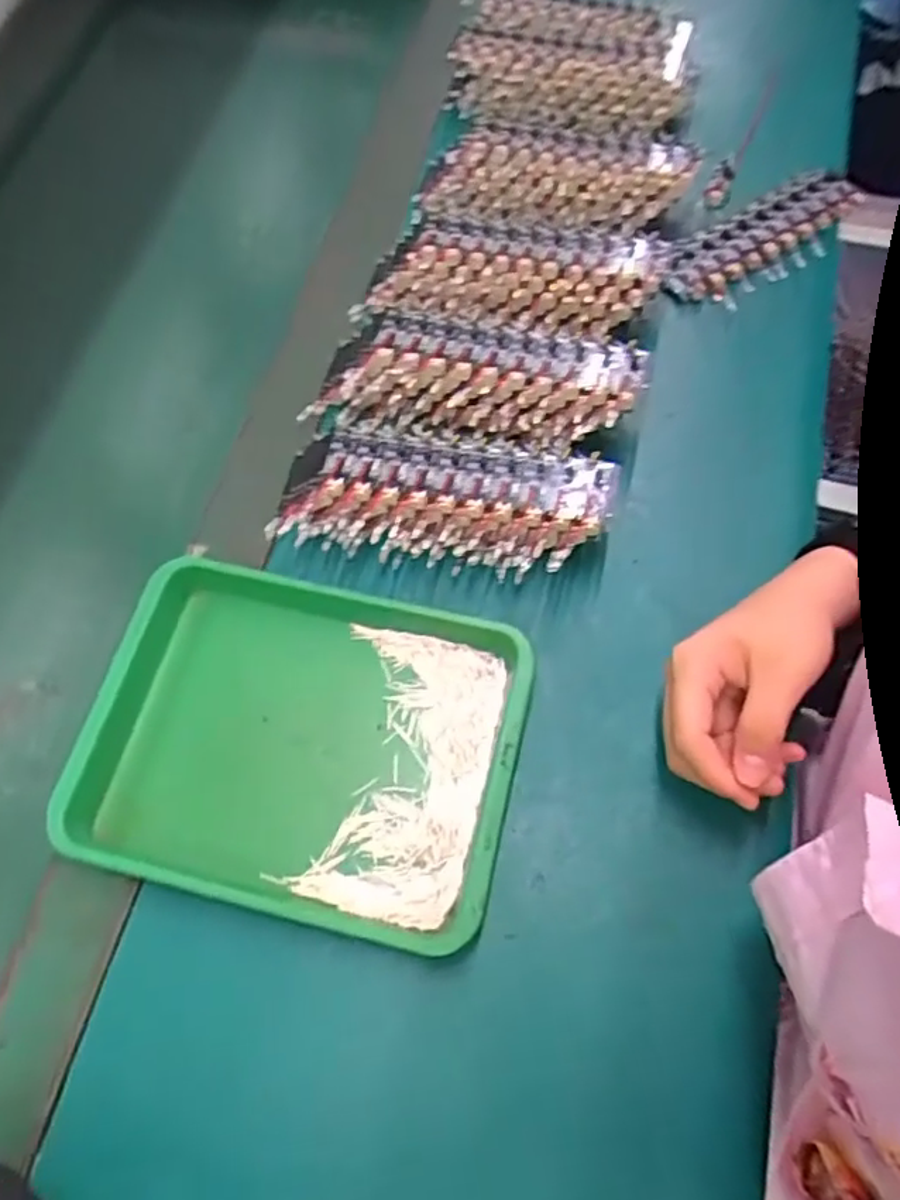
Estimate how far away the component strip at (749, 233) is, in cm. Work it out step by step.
Opposite edges: (663, 294), (859, 192)
Physical size ≈ 15.0 cm
Size in pixels = √((859 − 663)² + (294 − 192)²) = 221 px
Focal length ≈ 810 px
Distance from the camera = focal length × physical size / size in pixels = 810 × 15.0 / 221 = 55.0 cm
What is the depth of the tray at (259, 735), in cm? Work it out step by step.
Opposite edges: (88, 713), (506, 811)
Physical size ≈ 22.2 cm
Size in pixels = √((506 − 88)² + (811 − 713)²) = 429 px
Distance from the camera = focal length × physical size / size in pixels = 810 × 22.2 / 429 = 41.9 cm
